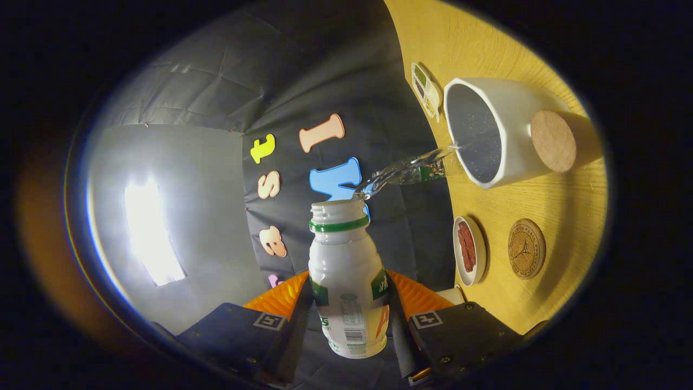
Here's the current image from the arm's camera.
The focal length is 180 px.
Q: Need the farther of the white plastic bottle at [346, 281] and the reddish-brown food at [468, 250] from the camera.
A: reddish-brown food
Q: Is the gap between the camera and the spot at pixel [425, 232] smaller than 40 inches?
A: yes
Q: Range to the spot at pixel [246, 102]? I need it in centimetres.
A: 75
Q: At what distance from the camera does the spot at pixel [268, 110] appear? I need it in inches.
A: 35
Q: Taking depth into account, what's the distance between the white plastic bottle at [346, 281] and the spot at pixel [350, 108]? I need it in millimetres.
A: 928
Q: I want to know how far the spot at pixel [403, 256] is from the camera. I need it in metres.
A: 0.74
